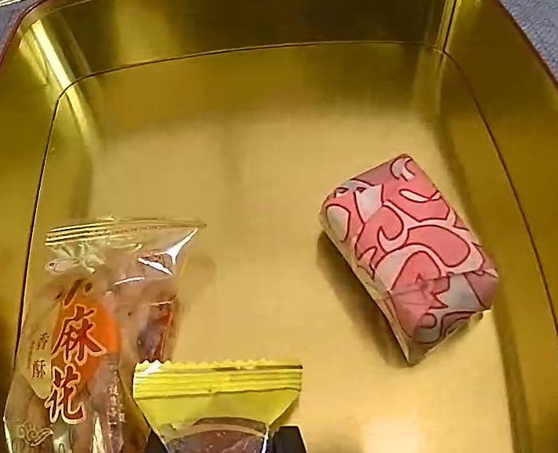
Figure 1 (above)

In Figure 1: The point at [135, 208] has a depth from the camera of 16.4 cm.
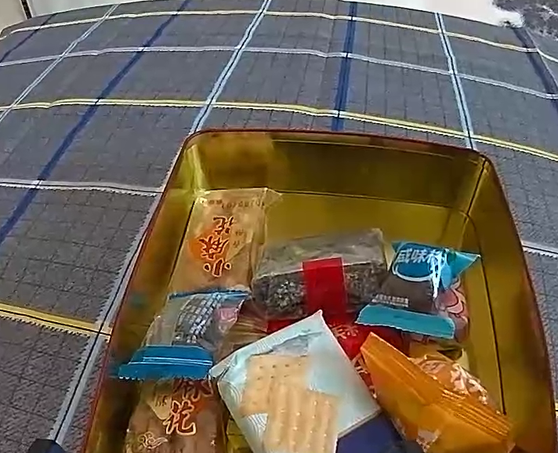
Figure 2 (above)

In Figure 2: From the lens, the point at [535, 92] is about 42.0 cm away.
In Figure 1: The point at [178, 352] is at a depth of 13.7 cm.
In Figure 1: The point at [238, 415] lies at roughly 10.2 cm from the camera.
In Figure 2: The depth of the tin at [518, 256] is 20.9 cm.
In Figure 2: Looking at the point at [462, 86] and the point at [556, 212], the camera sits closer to the point at [556, 212].
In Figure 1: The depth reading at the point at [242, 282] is 14.9 cm.
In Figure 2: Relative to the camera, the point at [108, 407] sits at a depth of 16.7 cm.
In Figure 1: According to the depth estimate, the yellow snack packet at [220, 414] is 10.2 cm from the camera.
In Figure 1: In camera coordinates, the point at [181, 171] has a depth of 17.2 cm.
